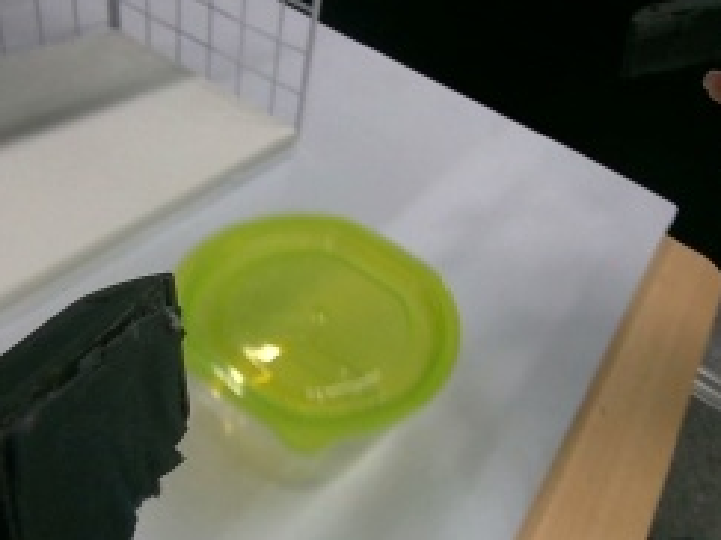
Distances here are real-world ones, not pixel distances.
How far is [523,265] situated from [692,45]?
0.17 meters

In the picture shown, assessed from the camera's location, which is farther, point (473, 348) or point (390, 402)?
point (473, 348)

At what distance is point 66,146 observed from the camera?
0.35 m

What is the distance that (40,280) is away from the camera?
28.9cm

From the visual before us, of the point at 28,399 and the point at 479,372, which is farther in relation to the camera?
the point at 479,372

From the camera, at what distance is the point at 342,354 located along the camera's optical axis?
0.23 metres

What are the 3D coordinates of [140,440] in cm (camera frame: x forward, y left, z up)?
(8.1, 2.7, -2.1)

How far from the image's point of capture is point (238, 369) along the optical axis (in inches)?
8.41

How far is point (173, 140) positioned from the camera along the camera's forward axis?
14.73 inches

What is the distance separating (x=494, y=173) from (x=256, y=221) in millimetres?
234

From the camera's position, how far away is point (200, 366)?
0.21 meters

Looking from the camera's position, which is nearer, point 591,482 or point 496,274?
point 591,482

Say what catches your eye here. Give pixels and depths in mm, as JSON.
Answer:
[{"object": "tub", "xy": [313, 318], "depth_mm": 240}]

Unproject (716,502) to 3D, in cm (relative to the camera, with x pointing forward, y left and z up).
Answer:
(105.8, -62.1, -40.7)

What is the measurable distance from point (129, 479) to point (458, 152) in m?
0.41

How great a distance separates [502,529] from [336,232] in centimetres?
13.8

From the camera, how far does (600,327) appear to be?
0.35 meters

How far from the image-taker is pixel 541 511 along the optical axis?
0.927 ft
